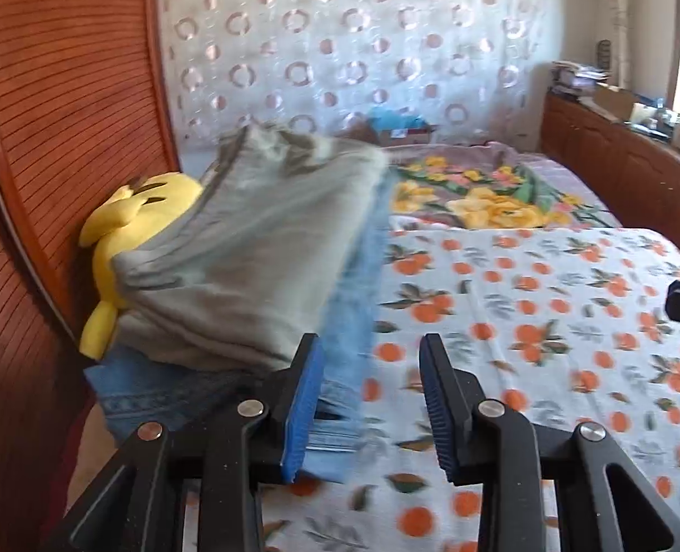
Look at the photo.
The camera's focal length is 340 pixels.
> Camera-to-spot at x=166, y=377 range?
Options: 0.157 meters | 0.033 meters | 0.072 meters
0.157 meters
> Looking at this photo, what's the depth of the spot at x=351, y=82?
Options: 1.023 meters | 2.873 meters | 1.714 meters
1.714 meters
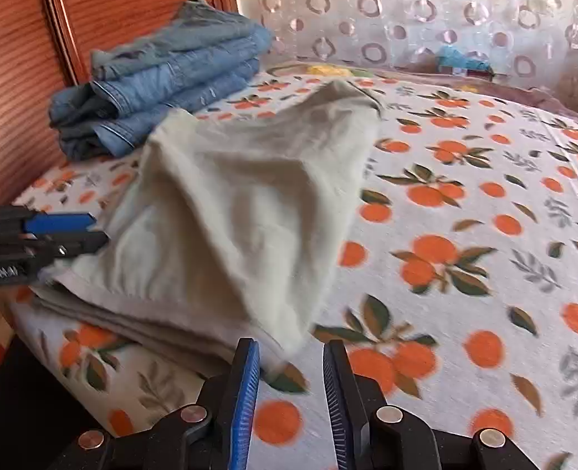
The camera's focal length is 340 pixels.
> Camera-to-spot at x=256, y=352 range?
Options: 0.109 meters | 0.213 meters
0.109 meters
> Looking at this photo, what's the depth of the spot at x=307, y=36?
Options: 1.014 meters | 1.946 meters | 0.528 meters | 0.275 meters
1.946 meters
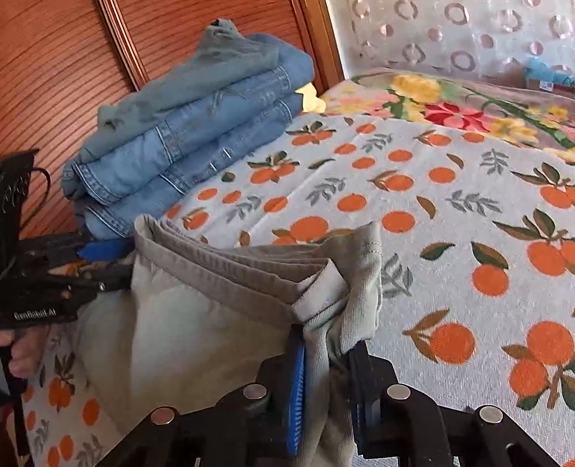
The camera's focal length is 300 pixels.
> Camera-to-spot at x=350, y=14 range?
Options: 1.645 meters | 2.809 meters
1.645 meters
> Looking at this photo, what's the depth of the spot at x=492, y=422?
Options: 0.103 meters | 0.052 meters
0.052 meters
